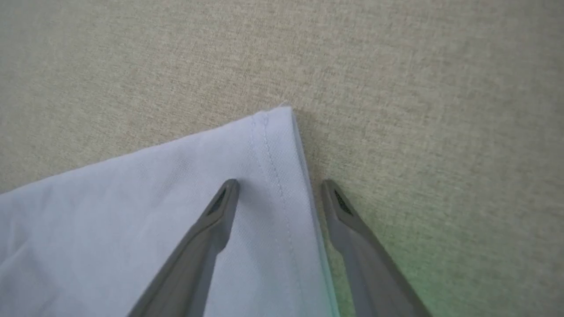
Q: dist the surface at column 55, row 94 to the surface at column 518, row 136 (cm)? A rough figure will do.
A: 29 cm
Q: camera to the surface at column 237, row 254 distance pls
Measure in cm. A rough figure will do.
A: 11 cm
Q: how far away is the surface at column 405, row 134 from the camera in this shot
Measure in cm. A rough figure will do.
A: 10 cm
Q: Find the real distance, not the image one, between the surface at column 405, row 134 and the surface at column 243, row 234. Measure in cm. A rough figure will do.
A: 9 cm
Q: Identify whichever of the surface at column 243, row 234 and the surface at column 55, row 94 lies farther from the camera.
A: the surface at column 55, row 94
